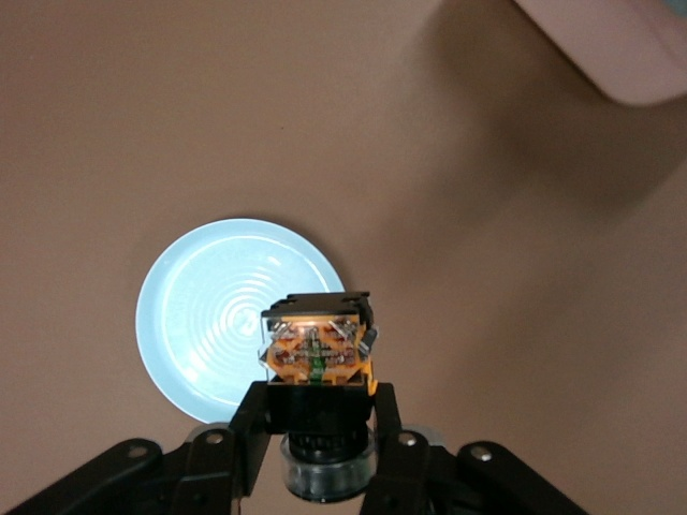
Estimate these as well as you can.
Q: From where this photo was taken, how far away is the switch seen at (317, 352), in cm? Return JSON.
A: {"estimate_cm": 13.2}
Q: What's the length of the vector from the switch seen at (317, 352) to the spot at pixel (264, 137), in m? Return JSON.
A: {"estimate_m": 0.280}
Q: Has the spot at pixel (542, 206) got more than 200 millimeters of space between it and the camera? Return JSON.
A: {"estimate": true}
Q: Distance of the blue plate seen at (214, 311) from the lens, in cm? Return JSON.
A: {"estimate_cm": 36.9}
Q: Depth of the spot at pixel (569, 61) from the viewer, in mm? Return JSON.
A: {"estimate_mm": 368}
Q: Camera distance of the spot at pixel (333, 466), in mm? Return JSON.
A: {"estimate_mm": 132}
